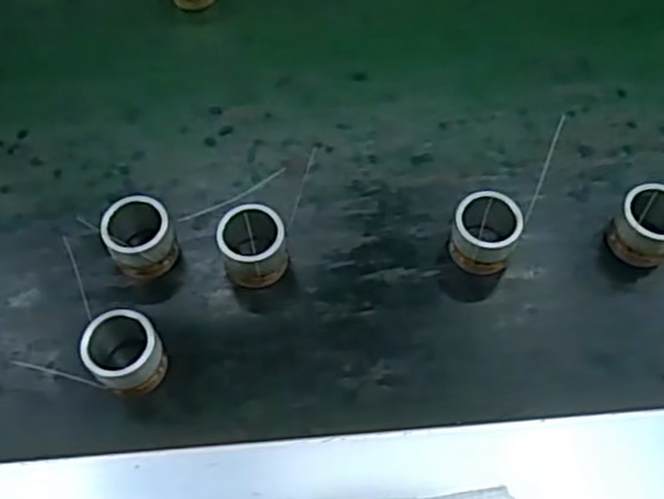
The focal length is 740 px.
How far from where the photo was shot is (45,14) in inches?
14.43

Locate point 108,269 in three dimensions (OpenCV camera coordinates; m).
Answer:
(-0.090, 0.008, 0.297)

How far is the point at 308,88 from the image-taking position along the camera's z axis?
34.0 cm

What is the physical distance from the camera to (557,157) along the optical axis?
316mm

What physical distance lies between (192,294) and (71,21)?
0.543 ft

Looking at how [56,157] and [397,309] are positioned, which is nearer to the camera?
[397,309]

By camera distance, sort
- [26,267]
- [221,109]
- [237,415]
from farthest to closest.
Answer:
[221,109] → [26,267] → [237,415]

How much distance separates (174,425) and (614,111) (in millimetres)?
229

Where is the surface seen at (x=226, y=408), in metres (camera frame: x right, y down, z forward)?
(-0.038, 0.058, 0.268)

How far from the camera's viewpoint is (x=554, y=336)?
0.278 m

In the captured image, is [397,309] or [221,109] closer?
[397,309]

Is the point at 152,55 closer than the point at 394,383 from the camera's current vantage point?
No

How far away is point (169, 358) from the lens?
0.906 feet

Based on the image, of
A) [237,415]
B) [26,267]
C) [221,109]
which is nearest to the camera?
[237,415]

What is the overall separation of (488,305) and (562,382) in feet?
0.128

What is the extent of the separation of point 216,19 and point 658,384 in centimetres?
25.8

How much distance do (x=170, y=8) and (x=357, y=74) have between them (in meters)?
0.103

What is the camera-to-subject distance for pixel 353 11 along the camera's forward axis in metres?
0.363

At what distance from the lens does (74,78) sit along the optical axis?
1.125 ft

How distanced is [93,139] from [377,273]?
0.142 meters

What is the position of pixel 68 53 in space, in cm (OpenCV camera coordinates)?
(-12.5, -9.3, 35.1)

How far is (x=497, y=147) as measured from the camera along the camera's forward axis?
0.319m

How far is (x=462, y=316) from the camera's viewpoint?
280 millimetres
